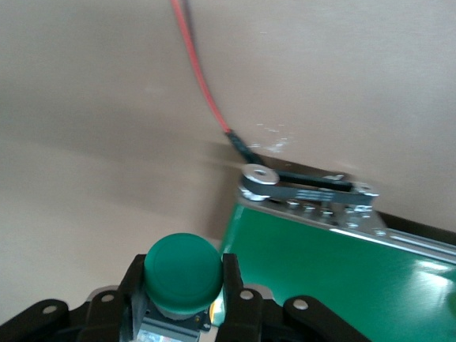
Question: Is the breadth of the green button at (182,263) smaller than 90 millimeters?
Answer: Yep.

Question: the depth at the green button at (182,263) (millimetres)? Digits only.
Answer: 141

